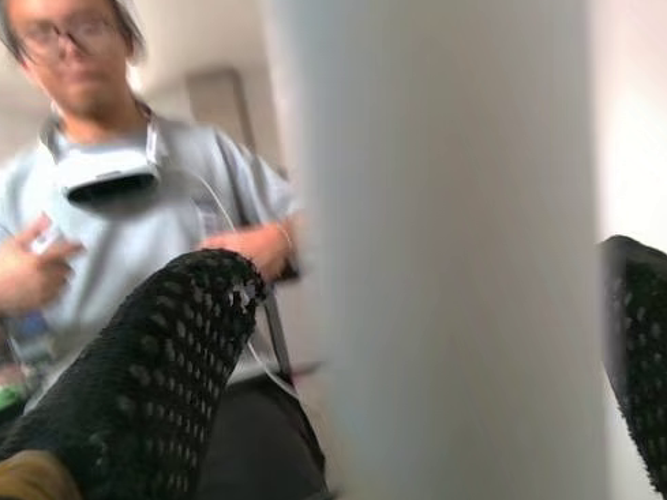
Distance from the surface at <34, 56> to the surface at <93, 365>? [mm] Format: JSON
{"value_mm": 974}

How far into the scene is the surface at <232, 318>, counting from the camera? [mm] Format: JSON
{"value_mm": 89}

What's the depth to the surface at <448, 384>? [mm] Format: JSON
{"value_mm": 63}

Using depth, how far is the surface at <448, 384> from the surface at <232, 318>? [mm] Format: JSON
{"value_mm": 40}

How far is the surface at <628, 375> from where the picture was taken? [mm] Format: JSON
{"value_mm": 79}

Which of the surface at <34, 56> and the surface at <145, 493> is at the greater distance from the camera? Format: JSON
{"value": "surface at <34, 56>"}

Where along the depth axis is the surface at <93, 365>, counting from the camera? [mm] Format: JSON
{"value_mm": 68}

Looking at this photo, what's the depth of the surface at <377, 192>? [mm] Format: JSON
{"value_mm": 66}

